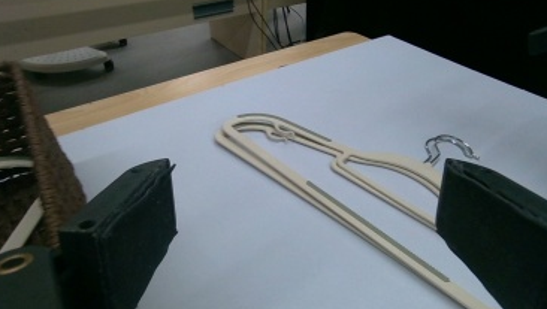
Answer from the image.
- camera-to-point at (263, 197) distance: 32.5 centimeters.
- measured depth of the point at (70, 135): 39.2 centimeters.
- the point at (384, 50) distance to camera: 61.7 centimeters.
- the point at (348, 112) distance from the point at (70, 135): 35.7 centimeters.
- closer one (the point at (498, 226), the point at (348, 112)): The point at (498, 226).
